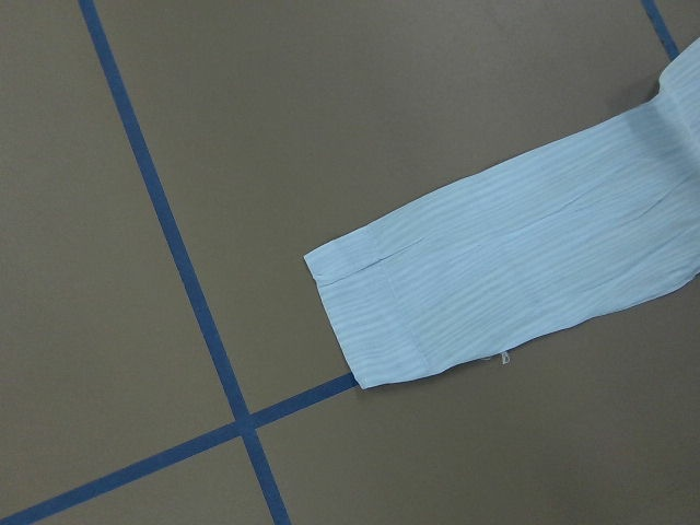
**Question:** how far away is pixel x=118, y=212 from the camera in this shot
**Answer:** 34.5 centimetres.

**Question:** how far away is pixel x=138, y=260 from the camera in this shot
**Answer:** 34.2 centimetres.

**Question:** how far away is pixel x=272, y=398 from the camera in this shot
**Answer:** 33.6 centimetres.

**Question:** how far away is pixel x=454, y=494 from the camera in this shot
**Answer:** 33.6 centimetres.

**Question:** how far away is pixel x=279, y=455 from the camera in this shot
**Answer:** 33.2 centimetres.

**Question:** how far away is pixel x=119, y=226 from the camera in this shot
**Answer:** 34.4 centimetres.

